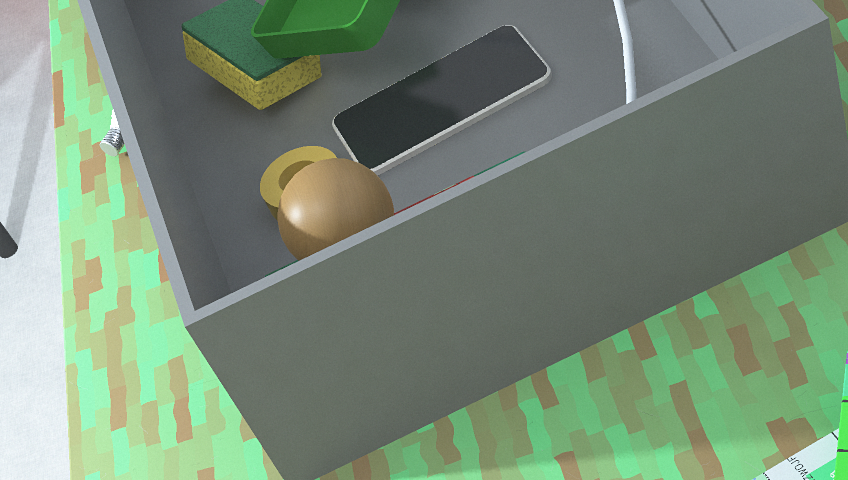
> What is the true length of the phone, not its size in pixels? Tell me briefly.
0.5 feet end to end.
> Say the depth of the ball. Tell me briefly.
3.2 feet, roughly.
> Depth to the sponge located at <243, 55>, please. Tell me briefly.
Estimated at 4.1 feet.
